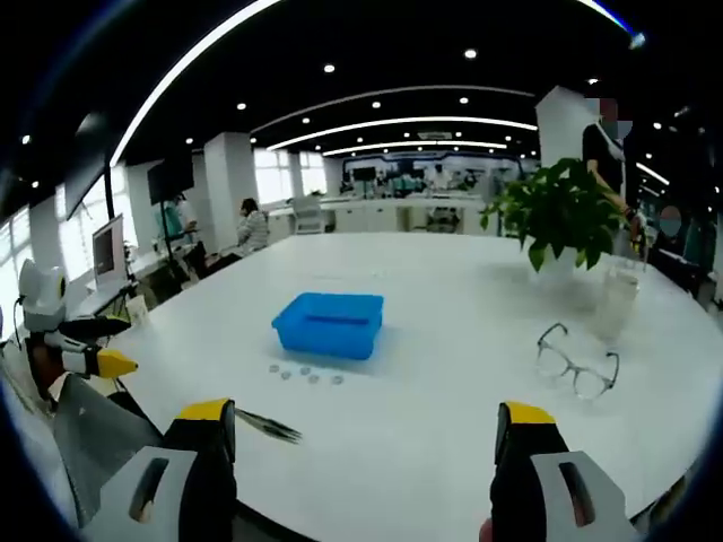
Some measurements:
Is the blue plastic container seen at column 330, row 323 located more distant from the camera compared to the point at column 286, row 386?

yes

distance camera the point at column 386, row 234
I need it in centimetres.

It's 112.6 centimetres away.

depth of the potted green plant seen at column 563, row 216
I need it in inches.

13.5 inches or so.

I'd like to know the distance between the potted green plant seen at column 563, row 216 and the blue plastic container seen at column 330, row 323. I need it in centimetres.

Somewhere around 52.4 centimetres.

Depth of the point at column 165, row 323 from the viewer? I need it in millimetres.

Depth: 483 millimetres.

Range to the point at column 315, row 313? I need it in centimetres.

Depth: 46.5 centimetres.

